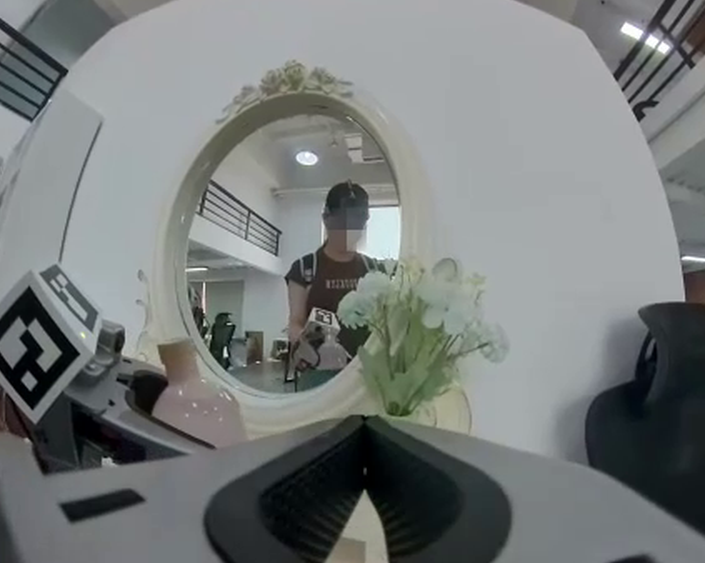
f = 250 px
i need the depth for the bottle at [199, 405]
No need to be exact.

The scene depth at the bottle at [199, 405] is 16 centimeters.

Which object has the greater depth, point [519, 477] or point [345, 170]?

Of point [519, 477] and point [345, 170], the more distant from the viewpoint is point [345, 170].

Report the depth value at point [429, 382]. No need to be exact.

The camera sees point [429, 382] at a depth of 24 centimeters.

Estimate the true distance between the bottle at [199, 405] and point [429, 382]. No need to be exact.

The bottle at [199, 405] and point [429, 382] are 21 centimeters apart.

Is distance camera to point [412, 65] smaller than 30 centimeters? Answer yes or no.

No.

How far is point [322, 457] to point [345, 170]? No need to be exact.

Taking depth into account, point [322, 457] and point [345, 170] are 45 centimeters apart.

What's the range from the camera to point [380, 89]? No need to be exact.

The estimated depth of point [380, 89] from the camera is 42 centimeters.

